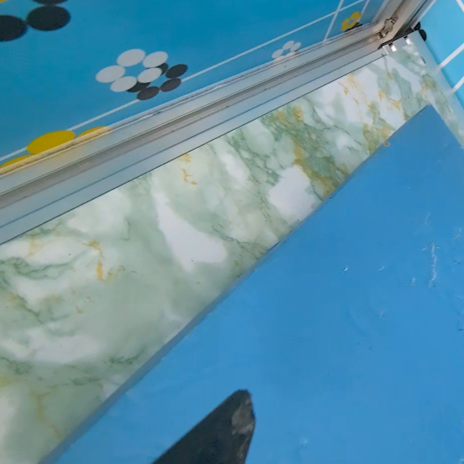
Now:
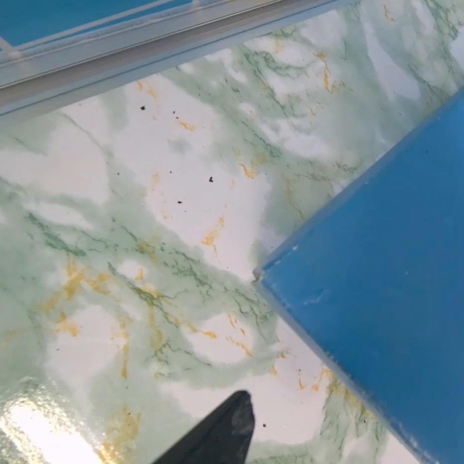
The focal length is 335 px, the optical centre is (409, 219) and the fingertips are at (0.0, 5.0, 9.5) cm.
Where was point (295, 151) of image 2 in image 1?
[51, 359]
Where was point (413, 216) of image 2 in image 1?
out of view
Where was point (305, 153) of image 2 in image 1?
[65, 358]
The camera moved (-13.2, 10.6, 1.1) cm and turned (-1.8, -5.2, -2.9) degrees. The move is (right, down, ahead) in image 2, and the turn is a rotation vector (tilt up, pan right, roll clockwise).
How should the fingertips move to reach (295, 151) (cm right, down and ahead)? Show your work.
Match in image 1: (51, 359)
Lens distortion: small
Corrected for the turn = (51, 359) rotated by (1.8, 5.2, 2.9) degrees = (108, 320)
Disparity in x = 108 − 295 = -187 px
Pixels from centre = 108 − 409 = -301 px
Depth = (focal length × move right − pixels from centre × move ahead) / disparity = (335 × (-13.2) − (-301) × 1.1) / (-187) = (-4422 − (-331.1)) / (-187) = -4090.9 / (-187) = 21.9 cm
Right of the camera ≈ -7.5 cm
Down from the camera ≈ -4.2 cm
Offset = (right, down, depth) − fingertips = (-7.5, -4.2, 21.9) − (0.0, 5.0, 9.5) = (-7.5, -9.2, 12.4) cm
If I closed now, would that point be between the fingertips? no
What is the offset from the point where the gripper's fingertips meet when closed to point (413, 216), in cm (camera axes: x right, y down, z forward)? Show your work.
Match in image 1: out of view, so can't triangulate
Estimated depth ≈ 11.9 cm
Right of the camera = (x − centre x) × depth / focal length = (413 − 409) × 11.9 / 335 = 0.1 cm
Down from the camera = (y − centre y) × depth / focal length = (216 − 219) × 11.9 / 335 = -0.1 cm
Offset = (right, down, depth) − fingertips = (0.1, -0.1, 11.9) − (0.0, 5.0, 9.5) = (0.1, -5.1, 2.4) cm
If I closed now, would that point be between the fingertips? no
